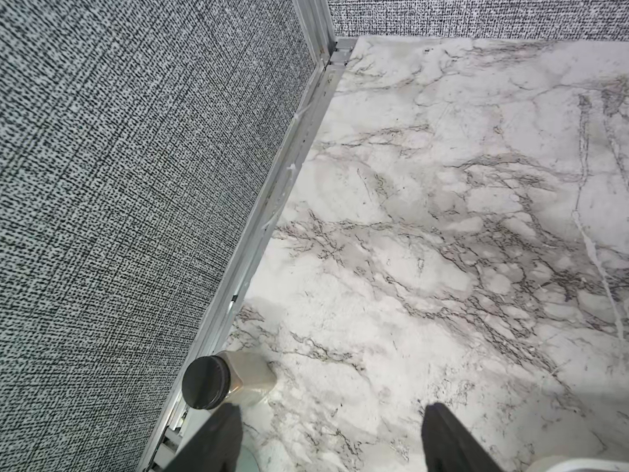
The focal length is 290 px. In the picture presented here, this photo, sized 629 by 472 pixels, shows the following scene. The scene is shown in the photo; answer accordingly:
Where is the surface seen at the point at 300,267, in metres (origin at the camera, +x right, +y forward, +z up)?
(-0.017, 0.385, -0.040)

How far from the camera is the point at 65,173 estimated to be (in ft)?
0.89

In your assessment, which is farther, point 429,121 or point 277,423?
point 429,121

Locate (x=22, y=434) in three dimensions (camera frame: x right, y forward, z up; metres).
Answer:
(-0.272, 0.278, -0.174)

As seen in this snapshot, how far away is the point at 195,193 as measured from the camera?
39.7cm

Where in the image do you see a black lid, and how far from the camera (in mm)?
[209,382], 256 mm

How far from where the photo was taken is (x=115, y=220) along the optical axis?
316 millimetres

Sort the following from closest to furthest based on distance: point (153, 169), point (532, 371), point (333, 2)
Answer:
point (532, 371) < point (153, 169) < point (333, 2)

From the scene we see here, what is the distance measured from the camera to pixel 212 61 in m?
0.38

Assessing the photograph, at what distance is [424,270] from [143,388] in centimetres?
38.2

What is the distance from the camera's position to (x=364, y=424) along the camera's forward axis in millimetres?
297

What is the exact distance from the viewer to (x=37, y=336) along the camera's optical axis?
275mm

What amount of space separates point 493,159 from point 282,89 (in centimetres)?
34.3

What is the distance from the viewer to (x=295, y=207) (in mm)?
421

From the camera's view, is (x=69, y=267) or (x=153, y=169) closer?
(x=69, y=267)

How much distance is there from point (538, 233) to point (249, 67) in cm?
42.3

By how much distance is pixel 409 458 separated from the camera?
0.28 m

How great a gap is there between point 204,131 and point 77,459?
1.255ft

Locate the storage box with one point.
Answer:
(578, 469)
